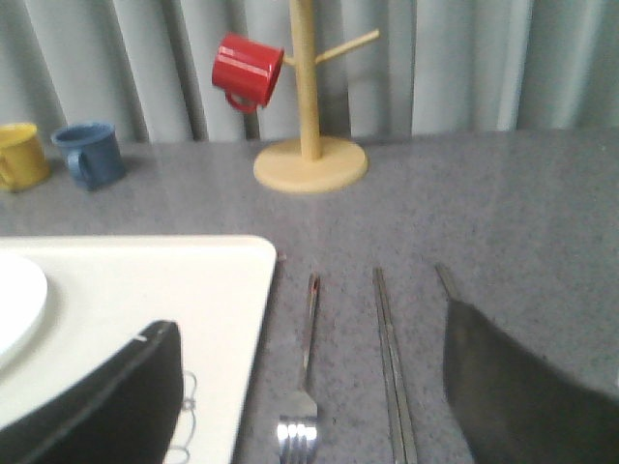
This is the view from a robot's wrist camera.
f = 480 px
> Work out how far the spot at (542, 143) is from the spot at (75, 215). Report lengths in centimetres. Digits only.
58.7
> What's the camera's distance to the spot at (459, 137) in centimetres? Digits only.
66.1
> Is the spot at (498, 114) out past 31 cm from the camera? Yes or no?
yes
> Tell me the distance between the camera and the spot at (75, 215). Report lengths in centimetres. Digits only.
55.2
